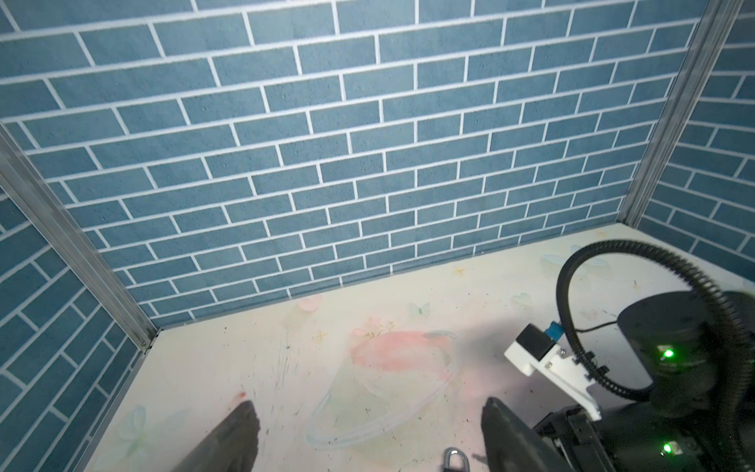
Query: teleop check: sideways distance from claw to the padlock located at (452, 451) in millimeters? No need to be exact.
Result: right by 107
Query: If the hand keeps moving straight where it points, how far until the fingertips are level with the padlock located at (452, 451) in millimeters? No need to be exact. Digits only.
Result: 128
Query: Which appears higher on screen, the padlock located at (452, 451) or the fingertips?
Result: the fingertips
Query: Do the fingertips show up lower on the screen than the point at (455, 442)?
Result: no
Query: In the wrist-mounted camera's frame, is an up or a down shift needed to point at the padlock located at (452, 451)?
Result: down
